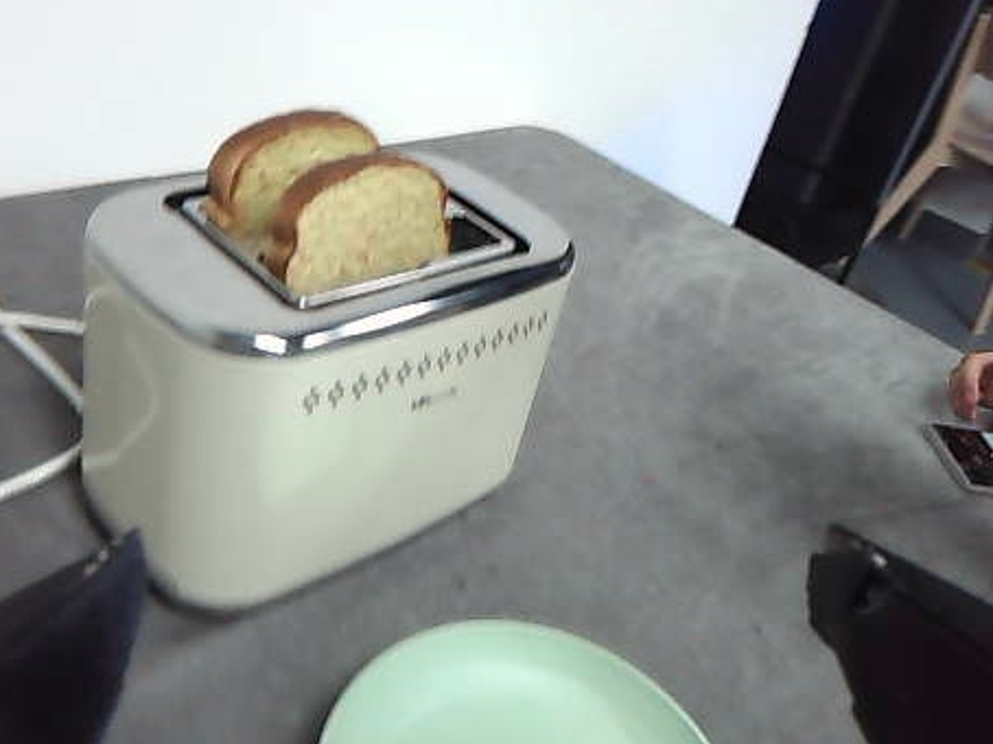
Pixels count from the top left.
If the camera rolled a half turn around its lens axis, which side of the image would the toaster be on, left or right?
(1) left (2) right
(2)
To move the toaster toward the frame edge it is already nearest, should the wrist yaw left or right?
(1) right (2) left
(1)
